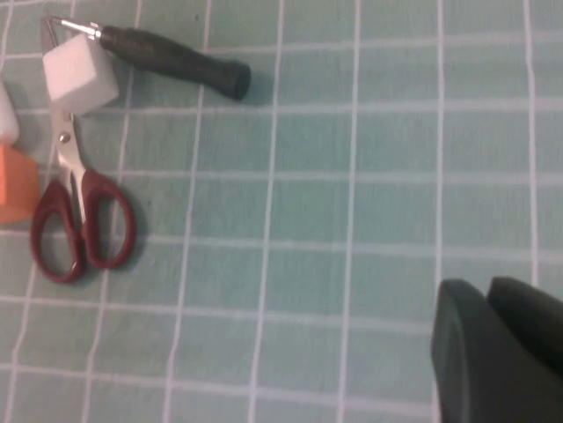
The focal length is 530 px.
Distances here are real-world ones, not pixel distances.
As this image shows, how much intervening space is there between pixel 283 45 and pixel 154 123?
0.10 meters

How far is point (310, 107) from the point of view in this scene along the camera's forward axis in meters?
0.32

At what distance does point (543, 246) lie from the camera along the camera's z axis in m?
0.29

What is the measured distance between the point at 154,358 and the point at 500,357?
25.1cm

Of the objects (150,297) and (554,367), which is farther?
(150,297)

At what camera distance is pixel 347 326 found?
29.2 cm

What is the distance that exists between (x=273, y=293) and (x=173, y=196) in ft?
0.28

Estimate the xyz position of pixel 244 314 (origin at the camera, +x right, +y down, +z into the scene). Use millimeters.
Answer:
(-17, 55, 301)

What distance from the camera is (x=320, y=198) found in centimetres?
30.9

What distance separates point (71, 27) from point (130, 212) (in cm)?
13.3

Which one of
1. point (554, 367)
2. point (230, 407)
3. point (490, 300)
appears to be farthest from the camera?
point (230, 407)

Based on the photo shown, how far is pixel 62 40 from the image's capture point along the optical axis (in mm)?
350

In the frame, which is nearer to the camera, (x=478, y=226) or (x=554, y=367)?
(x=554, y=367)

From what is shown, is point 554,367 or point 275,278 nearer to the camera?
point 554,367

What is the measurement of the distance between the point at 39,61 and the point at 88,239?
127mm

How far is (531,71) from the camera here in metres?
0.31

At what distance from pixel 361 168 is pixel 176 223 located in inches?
4.53

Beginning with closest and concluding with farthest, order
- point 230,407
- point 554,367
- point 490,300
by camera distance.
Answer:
point 554,367
point 490,300
point 230,407

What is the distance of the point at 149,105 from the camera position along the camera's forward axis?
0.33 metres

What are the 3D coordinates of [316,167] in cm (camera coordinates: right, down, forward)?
(2.5, -3.0, 31.4)

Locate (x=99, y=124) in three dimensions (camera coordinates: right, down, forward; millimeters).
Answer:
(-110, -59, 335)

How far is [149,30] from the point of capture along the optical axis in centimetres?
34.5

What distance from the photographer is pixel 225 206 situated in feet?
1.04
